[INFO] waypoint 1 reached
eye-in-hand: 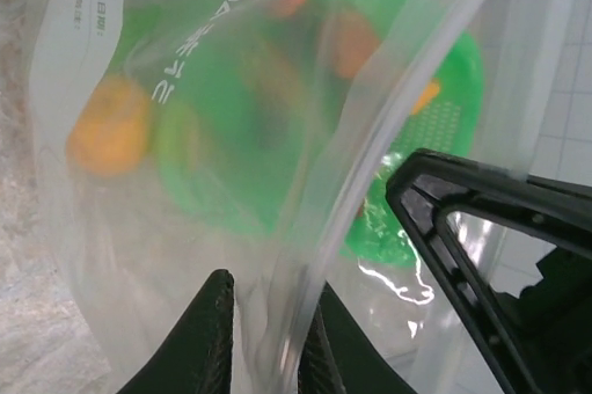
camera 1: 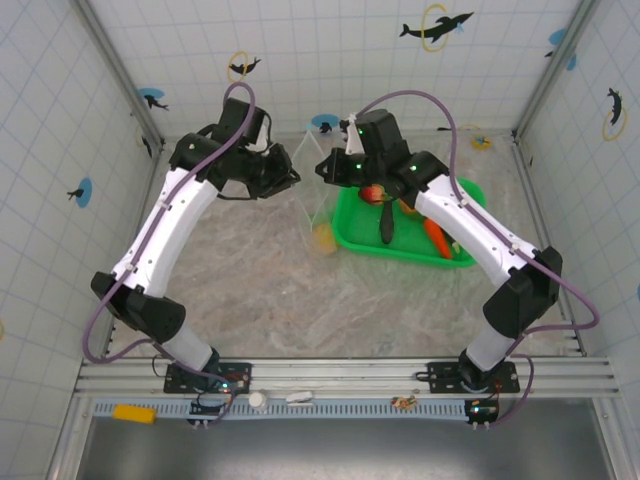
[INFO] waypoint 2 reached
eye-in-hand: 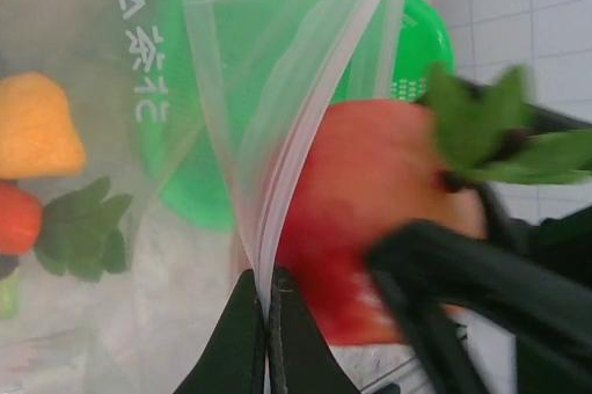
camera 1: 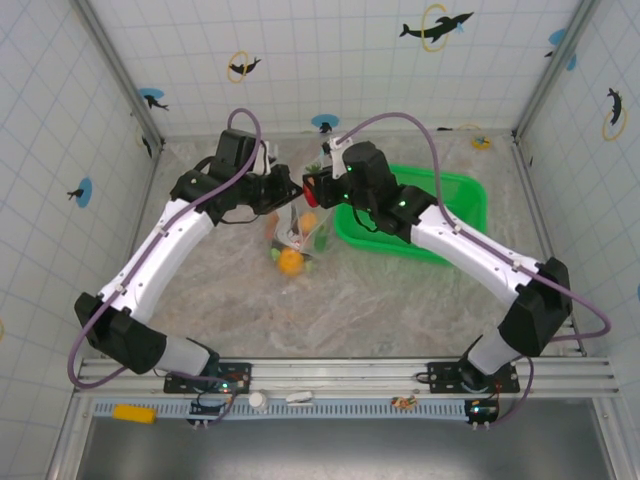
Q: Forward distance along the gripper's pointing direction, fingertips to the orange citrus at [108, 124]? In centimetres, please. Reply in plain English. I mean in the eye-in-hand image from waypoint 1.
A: The orange citrus at [108, 124] lies ahead of the gripper tips, along the gripper axis, by 22.5 cm.
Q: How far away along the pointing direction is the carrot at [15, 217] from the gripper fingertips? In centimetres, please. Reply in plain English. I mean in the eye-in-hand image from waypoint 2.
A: Counting only the direction the gripper points, the carrot at [15, 217] is ahead of the jaw tips by 15.8 cm.
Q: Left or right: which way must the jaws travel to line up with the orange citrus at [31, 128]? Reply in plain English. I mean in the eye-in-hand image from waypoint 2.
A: To center on the orange citrus at [31, 128], the arm must translate left.
